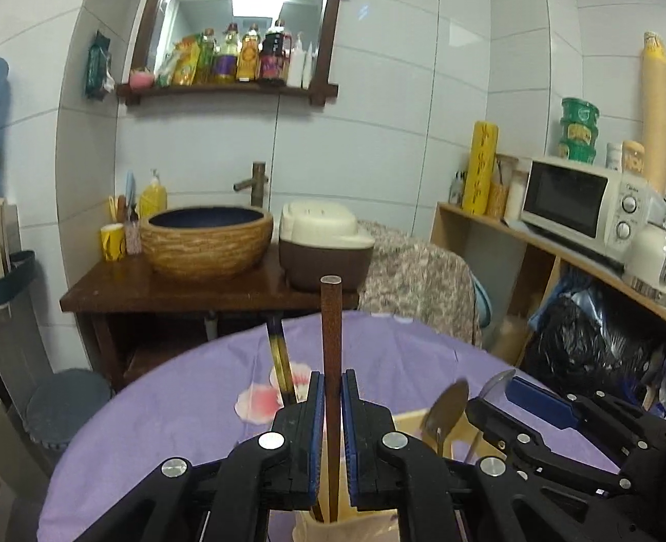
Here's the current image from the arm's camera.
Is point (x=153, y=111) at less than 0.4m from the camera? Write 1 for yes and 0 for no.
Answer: 0
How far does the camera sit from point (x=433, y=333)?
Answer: Roughly 0.587m
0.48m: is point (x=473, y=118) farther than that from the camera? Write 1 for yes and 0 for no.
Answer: 1
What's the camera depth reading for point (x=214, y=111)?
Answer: Roughly 0.936m
